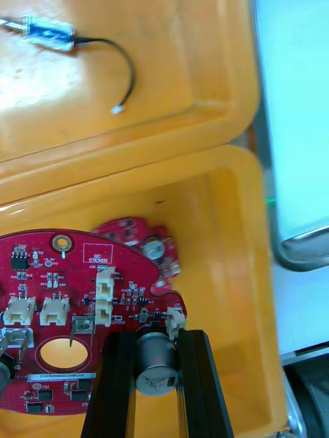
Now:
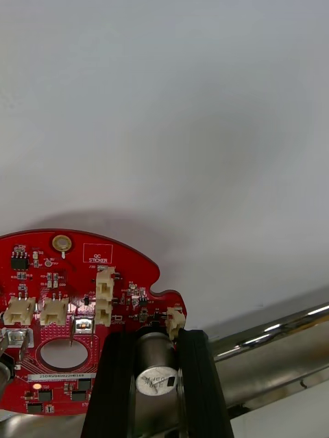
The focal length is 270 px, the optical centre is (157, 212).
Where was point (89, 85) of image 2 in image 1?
out of view
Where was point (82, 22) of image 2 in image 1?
out of view
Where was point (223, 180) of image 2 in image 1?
out of view
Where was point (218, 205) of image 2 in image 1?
out of view
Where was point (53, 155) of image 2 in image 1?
out of view
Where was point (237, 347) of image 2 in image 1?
out of view
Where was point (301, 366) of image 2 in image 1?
out of view
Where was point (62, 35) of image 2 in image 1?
out of view
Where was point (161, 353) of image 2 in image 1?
moved
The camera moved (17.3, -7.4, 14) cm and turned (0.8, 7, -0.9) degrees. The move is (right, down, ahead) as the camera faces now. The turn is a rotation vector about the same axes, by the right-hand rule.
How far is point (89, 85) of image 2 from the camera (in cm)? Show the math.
In image 1: out of view, so can't triangulate
Depth by eye ≈ 9.5 cm
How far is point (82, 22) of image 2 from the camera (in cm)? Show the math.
In image 1: out of view, so can't triangulate
Depth by eye ≈ 8.8 cm
